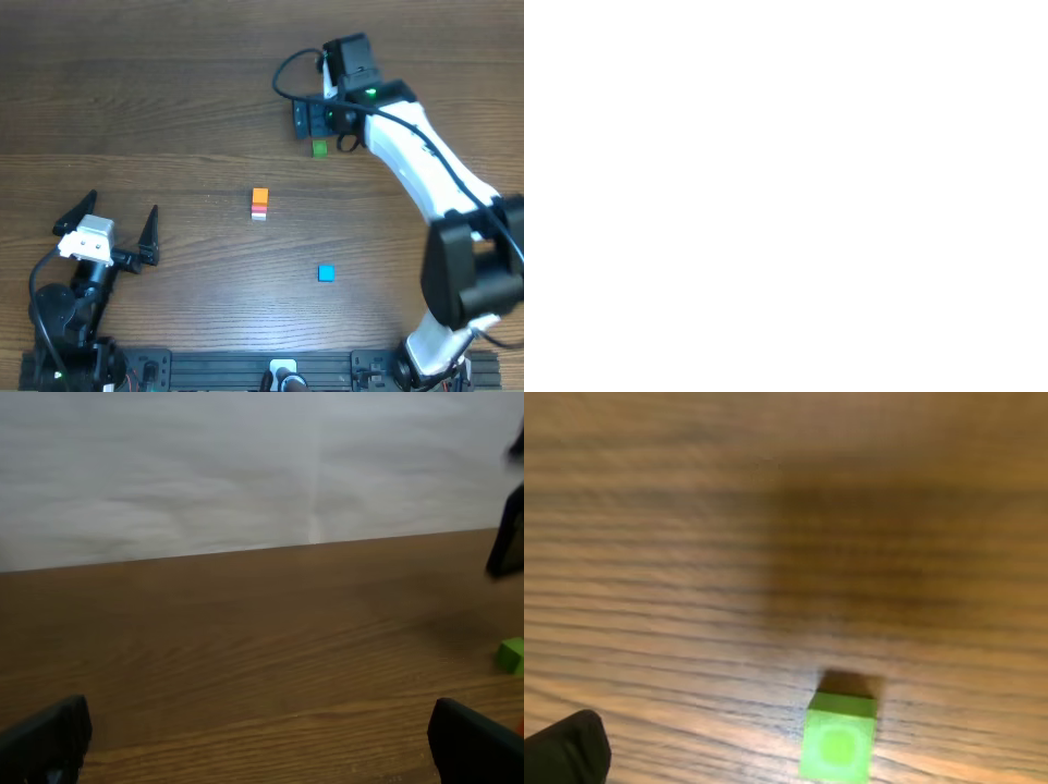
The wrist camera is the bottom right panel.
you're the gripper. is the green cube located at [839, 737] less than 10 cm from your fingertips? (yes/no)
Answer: yes
